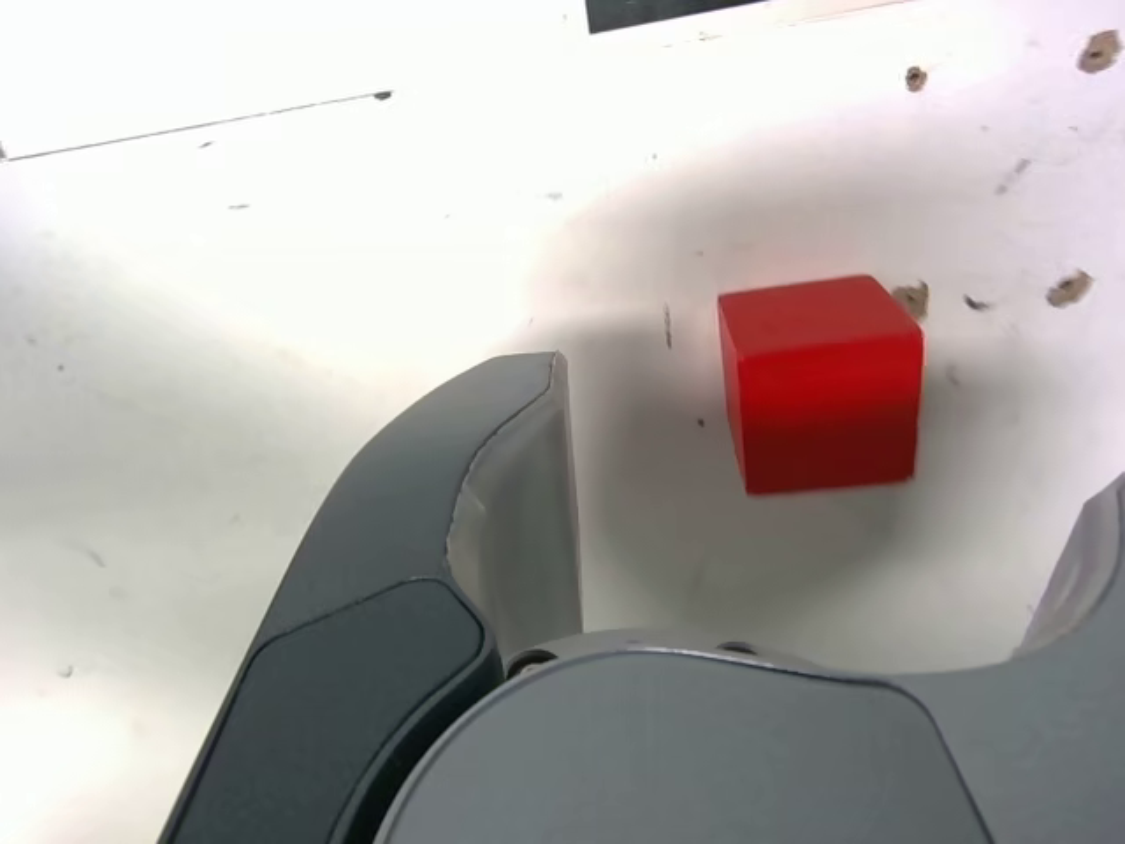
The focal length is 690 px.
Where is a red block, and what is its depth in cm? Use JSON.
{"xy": [821, 356], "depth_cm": 15.2}
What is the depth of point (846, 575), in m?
0.23
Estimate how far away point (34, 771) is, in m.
0.34
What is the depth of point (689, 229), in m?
0.18
